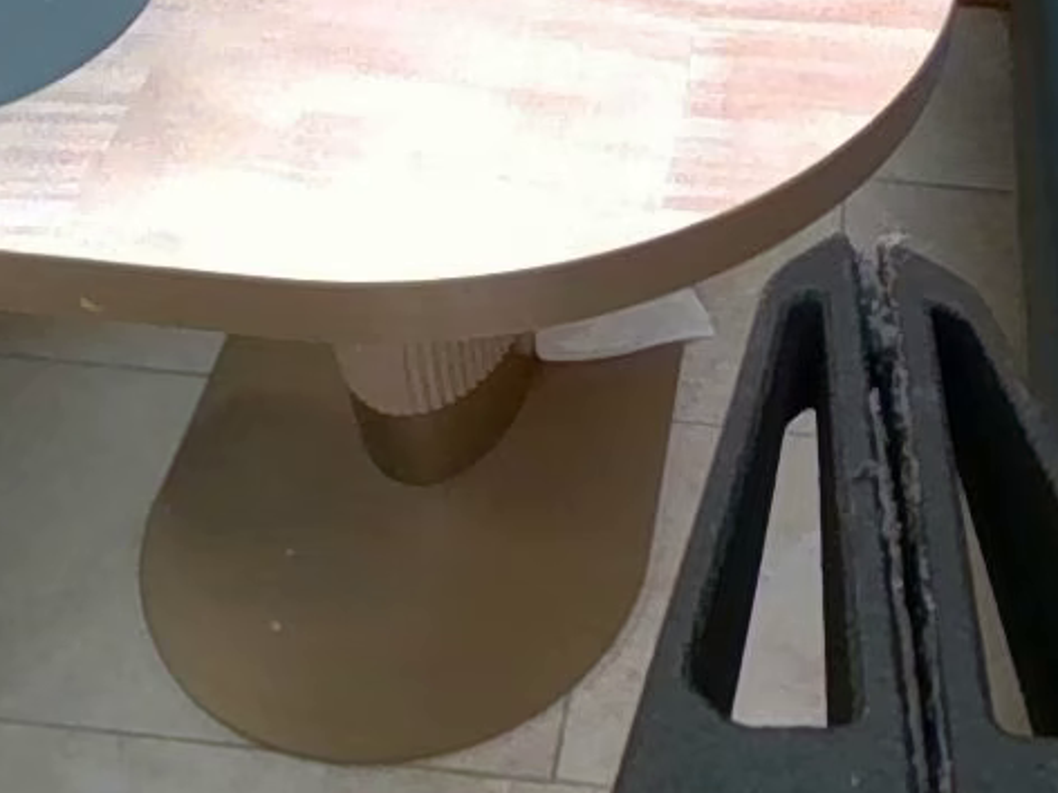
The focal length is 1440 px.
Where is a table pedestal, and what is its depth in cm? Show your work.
Position in the image: (402, 516)
Edges: (144, 549), (646, 549)
Size in the image = 646 - 144 = 502 px
Real size ≈ 38.2 cm
Depth = focal length * real size / size in the image = 1440 * 38.2 / 502 = 109.6 cm
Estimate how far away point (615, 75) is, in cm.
35.4
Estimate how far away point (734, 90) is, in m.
0.350
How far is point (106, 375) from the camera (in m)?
1.206
